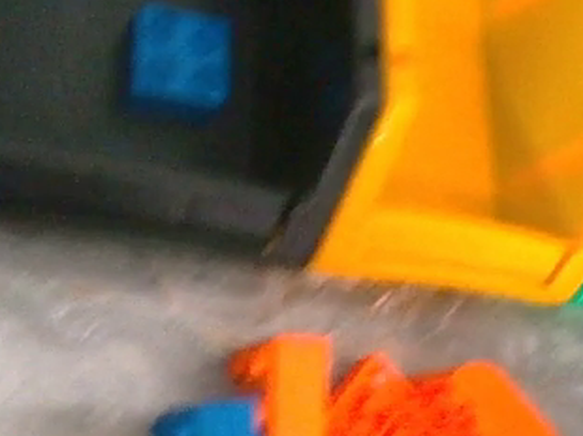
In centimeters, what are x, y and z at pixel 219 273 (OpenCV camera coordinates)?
(-2.5, 1.9, 26.5)

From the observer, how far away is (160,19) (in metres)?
0.254

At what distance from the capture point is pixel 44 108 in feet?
0.818

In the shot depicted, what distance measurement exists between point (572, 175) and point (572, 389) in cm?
10.2

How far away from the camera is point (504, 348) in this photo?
1.032ft

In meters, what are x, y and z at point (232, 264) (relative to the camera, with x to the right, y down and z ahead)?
(-0.021, 0.016, 0.268)

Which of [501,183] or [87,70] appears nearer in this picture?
[87,70]

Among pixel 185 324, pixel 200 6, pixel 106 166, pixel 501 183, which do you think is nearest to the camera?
pixel 106 166

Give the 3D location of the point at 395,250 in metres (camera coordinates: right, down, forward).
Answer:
(0.036, 0.011, 0.254)

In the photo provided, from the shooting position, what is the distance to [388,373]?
0.882 ft

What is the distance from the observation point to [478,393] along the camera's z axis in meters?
0.264

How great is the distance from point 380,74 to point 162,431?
0.125 m

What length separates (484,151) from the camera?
1.099 feet

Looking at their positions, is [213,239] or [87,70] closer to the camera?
[213,239]

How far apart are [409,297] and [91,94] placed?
14.4cm

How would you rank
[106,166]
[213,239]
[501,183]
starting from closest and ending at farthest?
[106,166] < [213,239] < [501,183]

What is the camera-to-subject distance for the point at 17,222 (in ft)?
0.690

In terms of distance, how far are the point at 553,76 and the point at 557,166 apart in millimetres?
41

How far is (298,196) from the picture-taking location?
232 millimetres

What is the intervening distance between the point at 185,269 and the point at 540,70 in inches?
7.01

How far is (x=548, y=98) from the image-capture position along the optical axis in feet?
1.017

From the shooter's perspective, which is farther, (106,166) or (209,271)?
(209,271)

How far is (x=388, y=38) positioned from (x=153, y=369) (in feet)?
0.426
